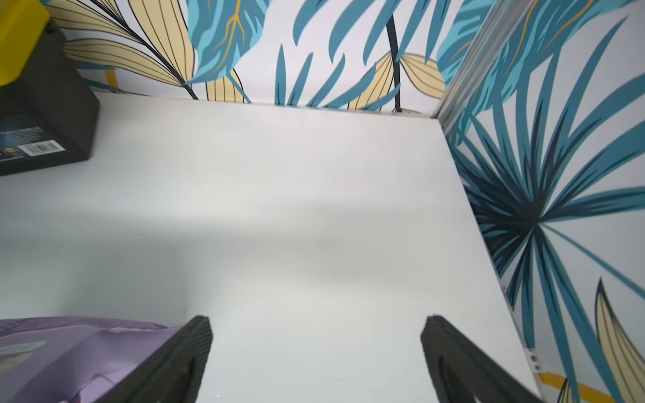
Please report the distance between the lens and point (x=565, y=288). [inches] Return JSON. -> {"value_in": 10.6}
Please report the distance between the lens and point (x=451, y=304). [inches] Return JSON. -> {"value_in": 11.4}
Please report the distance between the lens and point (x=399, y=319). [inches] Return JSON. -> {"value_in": 10.9}
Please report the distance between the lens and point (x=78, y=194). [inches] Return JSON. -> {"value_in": 12.9}
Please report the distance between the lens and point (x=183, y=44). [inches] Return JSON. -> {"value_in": 15.8}
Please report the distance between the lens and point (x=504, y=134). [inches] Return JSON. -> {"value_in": 14.3}
